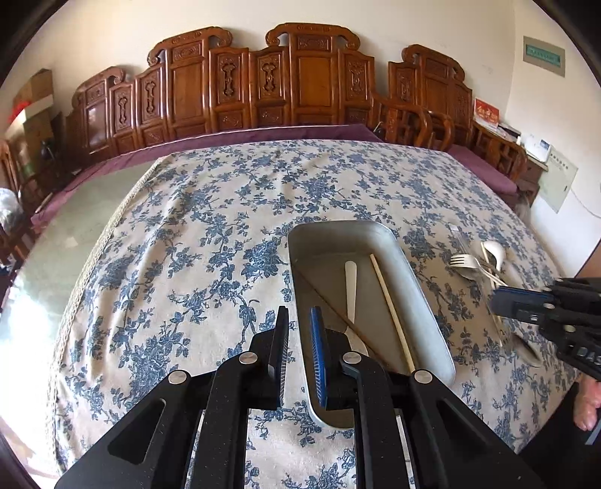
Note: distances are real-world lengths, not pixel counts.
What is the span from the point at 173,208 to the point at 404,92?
141.7cm

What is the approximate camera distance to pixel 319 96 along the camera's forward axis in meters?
1.043

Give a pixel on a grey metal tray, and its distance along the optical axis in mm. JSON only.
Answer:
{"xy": [400, 295], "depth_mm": 238}

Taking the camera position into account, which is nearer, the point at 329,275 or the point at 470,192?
the point at 329,275

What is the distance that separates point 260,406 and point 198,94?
139.9 centimetres

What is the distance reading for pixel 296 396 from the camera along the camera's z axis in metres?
0.179

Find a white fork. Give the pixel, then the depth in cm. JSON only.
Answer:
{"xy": [464, 260], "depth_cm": 27.4}

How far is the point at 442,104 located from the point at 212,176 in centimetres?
151.6

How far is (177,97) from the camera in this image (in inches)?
36.67

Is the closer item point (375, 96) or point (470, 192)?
point (470, 192)

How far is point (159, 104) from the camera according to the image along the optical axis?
0.927 metres

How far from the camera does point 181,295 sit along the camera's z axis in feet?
0.821

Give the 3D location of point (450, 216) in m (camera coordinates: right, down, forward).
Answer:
(0.297, -0.079, 0.380)

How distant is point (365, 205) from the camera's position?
0.381m

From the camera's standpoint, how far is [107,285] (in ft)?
0.809

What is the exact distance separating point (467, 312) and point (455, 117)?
5.182ft

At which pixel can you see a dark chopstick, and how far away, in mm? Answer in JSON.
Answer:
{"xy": [331, 305], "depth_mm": 247}

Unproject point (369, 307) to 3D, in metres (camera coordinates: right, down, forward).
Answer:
(0.077, 0.057, 0.245)

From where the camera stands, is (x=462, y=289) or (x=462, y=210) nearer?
(x=462, y=289)

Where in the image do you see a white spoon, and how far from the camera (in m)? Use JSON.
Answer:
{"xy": [350, 286], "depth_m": 0.258}

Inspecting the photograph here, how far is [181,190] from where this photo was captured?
412mm
